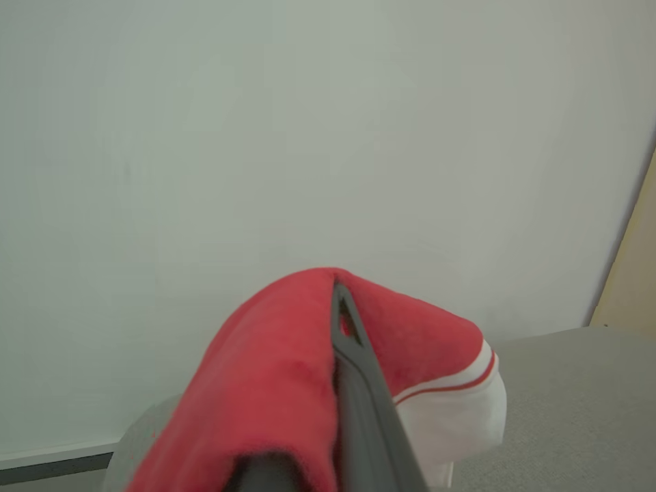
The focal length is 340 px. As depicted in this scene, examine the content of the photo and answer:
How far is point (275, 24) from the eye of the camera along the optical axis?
53.0cm

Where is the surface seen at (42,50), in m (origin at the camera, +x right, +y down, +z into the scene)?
(-0.377, -0.258, 0.443)

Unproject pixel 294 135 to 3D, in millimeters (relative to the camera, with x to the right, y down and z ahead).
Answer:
(-57, -187, 583)

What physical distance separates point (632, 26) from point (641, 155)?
12.96 inches

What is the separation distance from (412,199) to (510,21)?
37.9cm

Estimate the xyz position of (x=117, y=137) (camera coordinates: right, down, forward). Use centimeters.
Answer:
(-30.8, -16.0, 49.9)

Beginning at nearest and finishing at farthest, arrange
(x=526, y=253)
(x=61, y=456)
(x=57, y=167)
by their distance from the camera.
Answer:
(x=57, y=167) < (x=61, y=456) < (x=526, y=253)

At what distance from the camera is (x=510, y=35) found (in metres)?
0.661

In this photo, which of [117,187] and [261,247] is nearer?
[117,187]

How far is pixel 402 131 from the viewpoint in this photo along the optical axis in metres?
0.643

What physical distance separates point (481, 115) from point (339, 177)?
32.4cm

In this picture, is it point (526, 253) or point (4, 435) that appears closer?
point (4, 435)

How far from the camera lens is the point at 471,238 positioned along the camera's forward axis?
2.522 ft

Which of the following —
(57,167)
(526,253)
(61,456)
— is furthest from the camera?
(526,253)

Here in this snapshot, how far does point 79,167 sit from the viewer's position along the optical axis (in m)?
0.491

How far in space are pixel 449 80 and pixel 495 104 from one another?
12.4 centimetres

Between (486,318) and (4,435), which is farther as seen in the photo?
(486,318)

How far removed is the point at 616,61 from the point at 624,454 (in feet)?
2.790

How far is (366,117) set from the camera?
614 millimetres

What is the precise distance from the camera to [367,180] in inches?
25.52

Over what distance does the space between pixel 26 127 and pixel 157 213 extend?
19.7cm

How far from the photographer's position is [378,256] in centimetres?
70.4

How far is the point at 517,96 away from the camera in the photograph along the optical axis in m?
0.702
